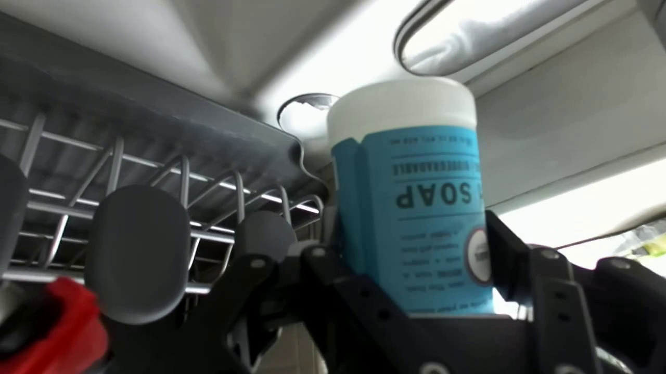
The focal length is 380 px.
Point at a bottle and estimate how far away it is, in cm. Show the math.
Pixel: (401, 122)
Edges: (338, 206), (482, 192)
Apparent size = √((482 - 338)² + (206 - 192)²) = 145 px
Physical size ≈ 5.4 cm
Depth = focal length × physical size / apparent size = 380 × 5.4 / 145 = 14.2 cm
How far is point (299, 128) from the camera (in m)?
0.27
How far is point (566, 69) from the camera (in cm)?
21.9
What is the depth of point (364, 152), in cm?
14.2
